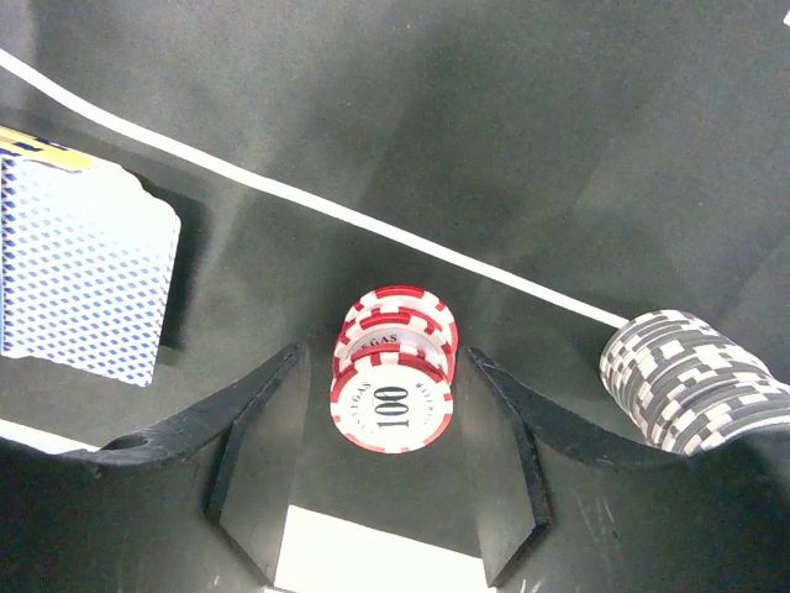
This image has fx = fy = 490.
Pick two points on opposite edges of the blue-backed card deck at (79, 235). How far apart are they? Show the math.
Physical size: about 6.6 cm
Edges: (56, 363), (94, 157)
Apparent size = sqrt((94 - 56)^2 + (363 - 157)^2) = 209 px
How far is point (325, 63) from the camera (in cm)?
13.2
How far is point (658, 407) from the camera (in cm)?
13.9
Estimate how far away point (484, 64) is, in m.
0.131
